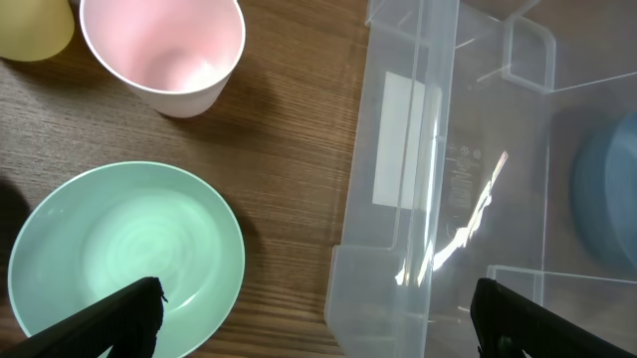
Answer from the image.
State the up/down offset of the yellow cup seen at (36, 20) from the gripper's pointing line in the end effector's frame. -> 7.3 centimeters up
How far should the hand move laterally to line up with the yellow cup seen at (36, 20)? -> 15.5 centimeters to the left
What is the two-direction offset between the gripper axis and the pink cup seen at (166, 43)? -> 10.9 centimeters to the left, then 5.9 centimeters up
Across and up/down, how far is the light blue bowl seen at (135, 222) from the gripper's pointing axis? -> 12.7 centimeters to the left, then 5.2 centimeters down
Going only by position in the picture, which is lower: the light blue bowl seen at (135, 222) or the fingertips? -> the fingertips
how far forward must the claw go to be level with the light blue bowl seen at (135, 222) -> 11.6 centimeters
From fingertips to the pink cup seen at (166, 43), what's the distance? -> 21.6 centimeters
